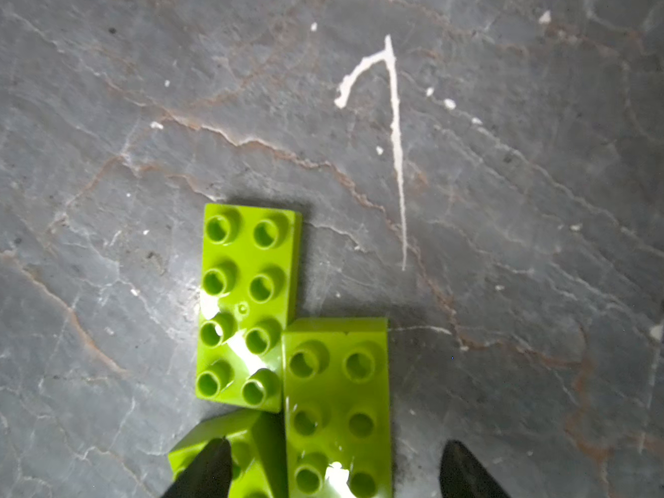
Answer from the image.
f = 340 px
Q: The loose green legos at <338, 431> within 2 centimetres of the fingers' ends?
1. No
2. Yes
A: 2.
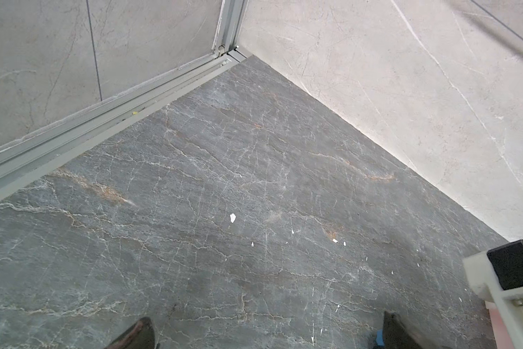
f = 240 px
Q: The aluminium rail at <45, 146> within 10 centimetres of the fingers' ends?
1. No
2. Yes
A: 1.
